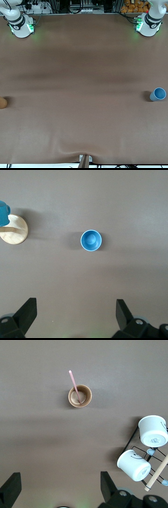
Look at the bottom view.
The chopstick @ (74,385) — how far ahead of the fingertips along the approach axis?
12.0in
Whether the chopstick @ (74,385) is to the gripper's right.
yes
